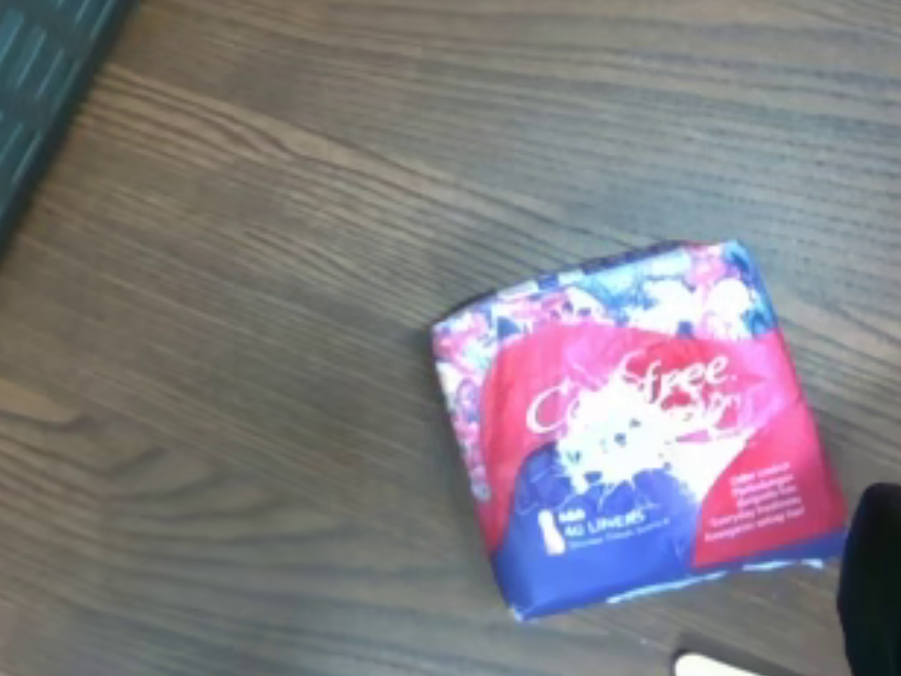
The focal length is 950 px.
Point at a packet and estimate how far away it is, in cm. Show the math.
Position in the image: (615, 378)
Endpoints: (470, 478), (797, 387)
Size in the image = √((797 - 470)² + (478 - 387)²) = 339 px
Real size ≈ 12.7 cm
Distance from the camera = focal length · real size / size in the image = 950 · 12.7 / 339 = 35.6 cm
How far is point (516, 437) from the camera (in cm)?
36.0
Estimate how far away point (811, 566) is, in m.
0.39
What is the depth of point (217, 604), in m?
0.42
